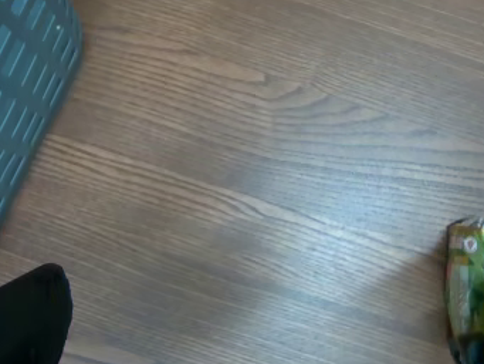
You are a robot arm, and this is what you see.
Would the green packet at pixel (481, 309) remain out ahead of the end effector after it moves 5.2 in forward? Yep
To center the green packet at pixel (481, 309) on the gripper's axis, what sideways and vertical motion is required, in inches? Right by 5.9 in, then down by 9.0 in
